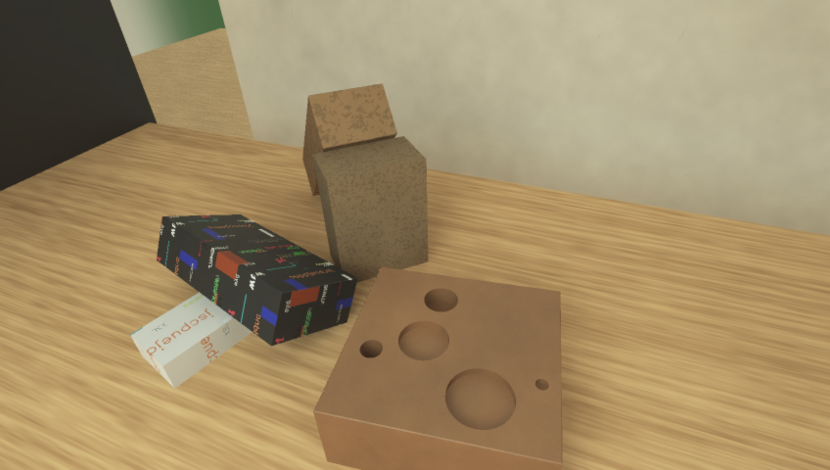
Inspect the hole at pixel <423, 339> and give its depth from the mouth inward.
0.005 m
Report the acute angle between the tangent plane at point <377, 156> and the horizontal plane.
0 deg
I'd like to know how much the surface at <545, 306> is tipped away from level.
0 deg
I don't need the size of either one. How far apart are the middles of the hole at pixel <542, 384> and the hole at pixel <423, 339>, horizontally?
0.070 m
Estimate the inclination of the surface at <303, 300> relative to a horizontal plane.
90 deg
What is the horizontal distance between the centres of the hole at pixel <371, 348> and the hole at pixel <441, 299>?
0.058 m
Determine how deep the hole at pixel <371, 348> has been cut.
0.014 m
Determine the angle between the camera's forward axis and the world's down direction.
54 deg
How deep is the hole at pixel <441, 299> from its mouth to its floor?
0.012 m
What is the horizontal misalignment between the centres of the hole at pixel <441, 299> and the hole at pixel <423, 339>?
0.035 m
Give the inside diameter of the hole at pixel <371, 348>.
0.013 m
